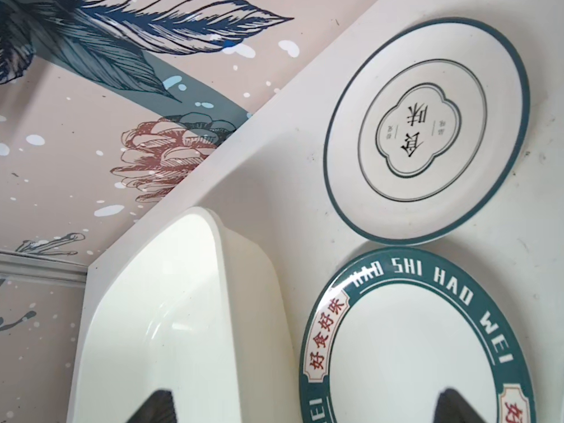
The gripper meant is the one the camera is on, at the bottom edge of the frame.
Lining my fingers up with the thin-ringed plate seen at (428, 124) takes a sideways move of 0.107 m right.
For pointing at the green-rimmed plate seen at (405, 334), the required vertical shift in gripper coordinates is down.
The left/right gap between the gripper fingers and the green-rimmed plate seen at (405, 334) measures 0.077 m right.
